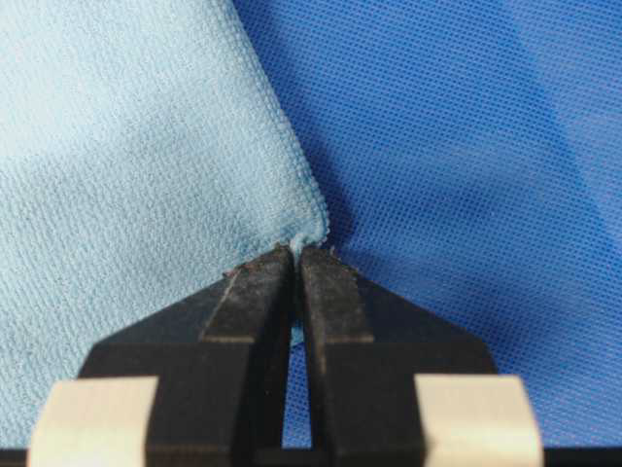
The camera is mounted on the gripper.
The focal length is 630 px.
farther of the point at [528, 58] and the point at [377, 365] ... the point at [528, 58]
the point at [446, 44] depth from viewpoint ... 16 cm
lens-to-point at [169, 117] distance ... 17 cm
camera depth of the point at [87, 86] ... 17 cm
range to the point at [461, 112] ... 16 cm
